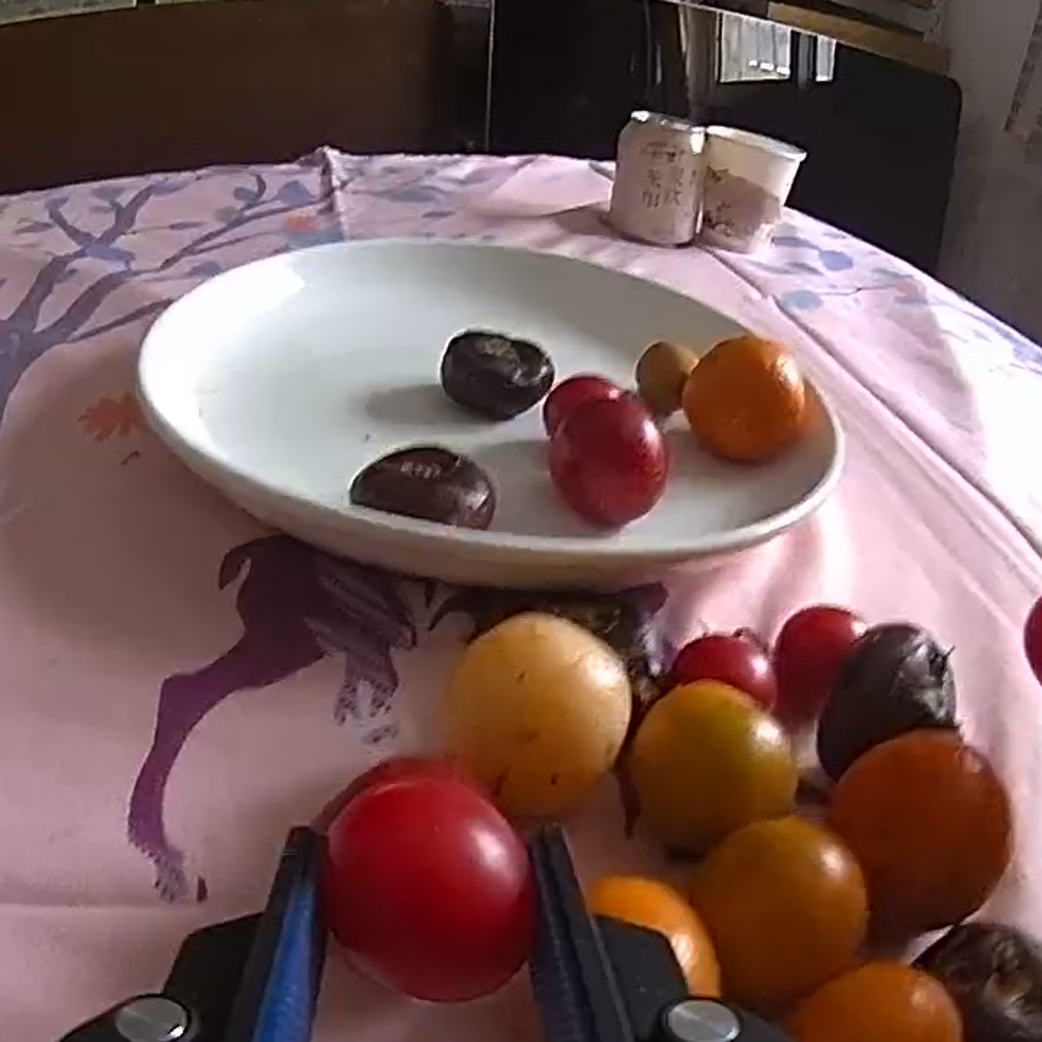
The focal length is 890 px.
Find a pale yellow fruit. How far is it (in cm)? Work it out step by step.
Location: (535, 699)
Edges: (470, 643), (605, 778)
Size in pixels = sqrt((605 - 470)**2 + (778 - 643)**2) = 191 px
Physical size ~ 4.1 cm
Depth = focal length * physical size / size in pixels = 890 * 4.1 / 191 = 19.1 cm
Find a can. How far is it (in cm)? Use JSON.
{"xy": [655, 186], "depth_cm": 54.2}
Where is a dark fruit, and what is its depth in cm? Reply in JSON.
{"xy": [1015, 993], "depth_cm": 14.1}
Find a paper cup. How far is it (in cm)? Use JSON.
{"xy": [751, 173], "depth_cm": 53.1}
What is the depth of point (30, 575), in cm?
25.2
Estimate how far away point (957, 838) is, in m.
0.153
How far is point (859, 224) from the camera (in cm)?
134.8
